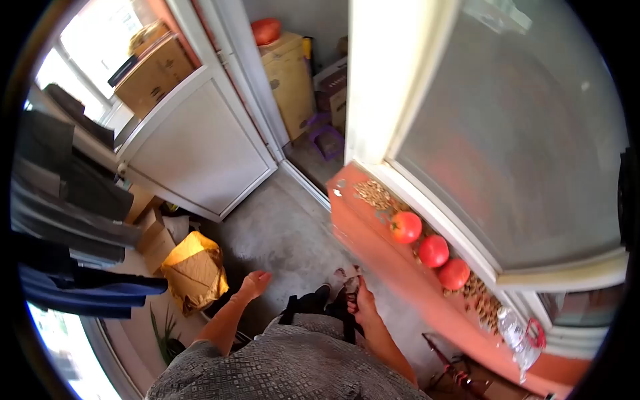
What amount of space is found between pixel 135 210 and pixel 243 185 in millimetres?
830

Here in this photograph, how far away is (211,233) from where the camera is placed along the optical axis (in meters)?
1.558

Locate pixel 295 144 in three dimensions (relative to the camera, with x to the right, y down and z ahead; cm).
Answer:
(-24.4, -48.2, 171.1)

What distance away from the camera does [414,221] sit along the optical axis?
41.2cm

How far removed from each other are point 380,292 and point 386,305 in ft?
0.402

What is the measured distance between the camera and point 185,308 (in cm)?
79.5

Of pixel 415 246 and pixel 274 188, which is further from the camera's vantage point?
pixel 274 188

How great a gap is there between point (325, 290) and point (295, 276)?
9.52 inches

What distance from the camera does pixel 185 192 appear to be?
3.446 feet

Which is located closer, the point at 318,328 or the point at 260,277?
the point at 318,328

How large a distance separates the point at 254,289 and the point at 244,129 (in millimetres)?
889

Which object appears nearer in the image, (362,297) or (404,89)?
(404,89)

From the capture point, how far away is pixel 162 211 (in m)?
1.126

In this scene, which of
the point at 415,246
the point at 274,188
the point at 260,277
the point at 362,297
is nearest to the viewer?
the point at 415,246

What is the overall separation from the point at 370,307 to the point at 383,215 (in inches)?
9.82

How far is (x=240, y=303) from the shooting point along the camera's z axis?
468mm

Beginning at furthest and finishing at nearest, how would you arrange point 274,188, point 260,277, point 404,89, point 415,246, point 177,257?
1. point 274,188
2. point 177,257
3. point 260,277
4. point 415,246
5. point 404,89

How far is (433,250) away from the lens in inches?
15.36

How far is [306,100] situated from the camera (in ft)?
4.193

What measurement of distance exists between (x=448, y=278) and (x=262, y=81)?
3.704 ft

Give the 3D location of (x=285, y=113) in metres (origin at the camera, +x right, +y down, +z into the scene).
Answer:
(-0.274, -0.623, 1.352)

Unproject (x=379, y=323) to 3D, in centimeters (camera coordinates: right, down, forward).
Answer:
(14.8, 32.2, 45.2)

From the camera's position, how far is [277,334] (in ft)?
1.304
